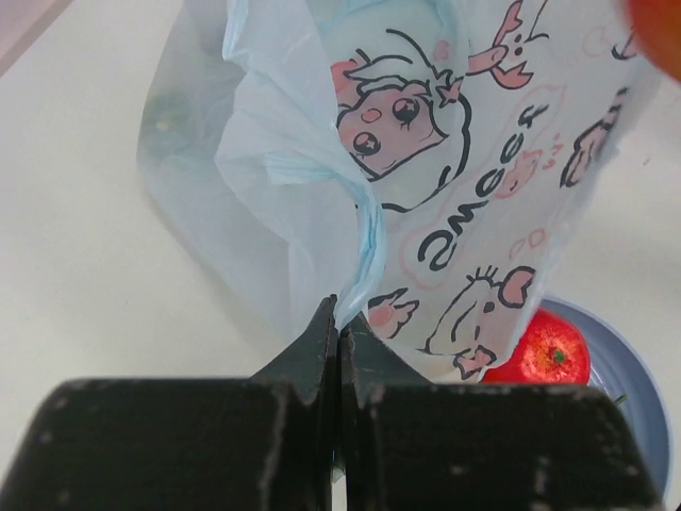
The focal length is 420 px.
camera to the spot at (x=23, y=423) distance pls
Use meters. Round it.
Around 0.35 meters.
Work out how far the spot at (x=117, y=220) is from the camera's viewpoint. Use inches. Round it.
15 inches.
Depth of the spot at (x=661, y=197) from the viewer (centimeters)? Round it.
I'd say 33 centimeters.
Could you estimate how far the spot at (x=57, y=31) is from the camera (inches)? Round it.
Approximately 16 inches.
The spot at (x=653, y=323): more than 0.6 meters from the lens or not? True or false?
False
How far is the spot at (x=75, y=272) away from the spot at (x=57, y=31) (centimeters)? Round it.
Around 25 centimeters.
